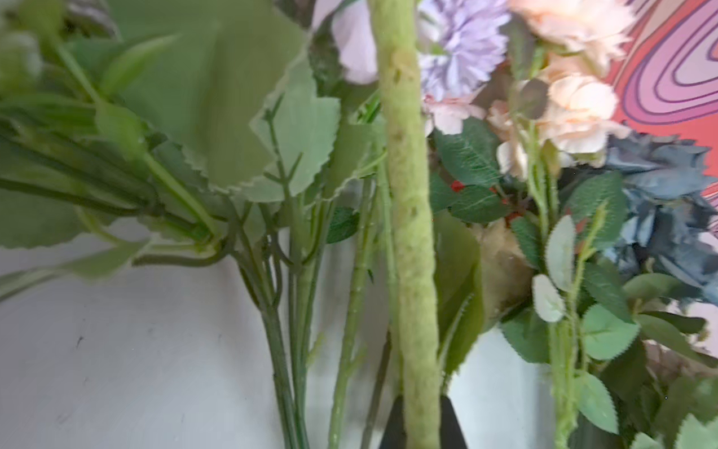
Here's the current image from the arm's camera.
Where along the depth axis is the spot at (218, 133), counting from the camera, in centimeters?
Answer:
Its depth is about 9 cm.
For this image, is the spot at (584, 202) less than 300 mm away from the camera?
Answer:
Yes
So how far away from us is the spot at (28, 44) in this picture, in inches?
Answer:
It's roughly 3 in from the lens.
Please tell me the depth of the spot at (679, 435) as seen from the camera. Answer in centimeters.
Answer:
About 19 cm.
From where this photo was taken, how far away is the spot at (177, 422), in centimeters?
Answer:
I'd estimate 16 cm.
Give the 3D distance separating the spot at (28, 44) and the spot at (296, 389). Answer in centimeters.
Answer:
Looks like 12 cm.
